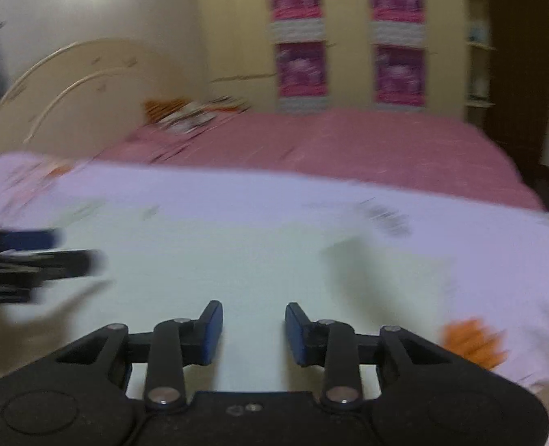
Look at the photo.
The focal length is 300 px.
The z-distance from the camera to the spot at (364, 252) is 234 mm.
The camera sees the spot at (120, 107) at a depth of 1425 mm.
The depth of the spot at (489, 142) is 1214 mm.
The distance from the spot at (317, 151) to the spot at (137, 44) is 1290 mm.
